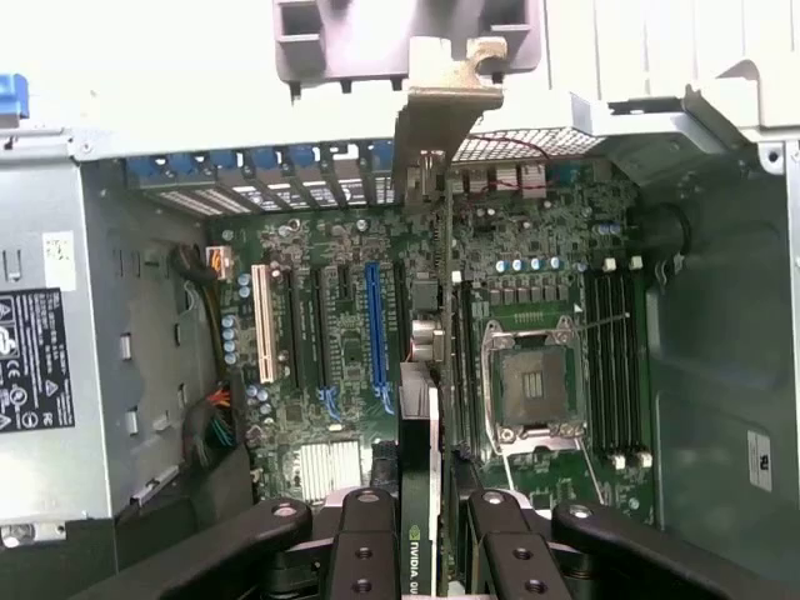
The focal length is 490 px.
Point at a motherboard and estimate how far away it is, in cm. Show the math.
Pixel: (331, 300)
Opposite edges: (225, 362), (644, 339)
Size in the image = √((644 - 225)² + (362 - 339)²) = 420 px
True size ≈ 31.7 cm
Distance = focal length · true size / size in the image = 490 · 31.7 / 420 = 37.0 cm
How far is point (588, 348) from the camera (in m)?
0.38
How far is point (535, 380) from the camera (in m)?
0.37
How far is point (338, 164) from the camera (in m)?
0.26
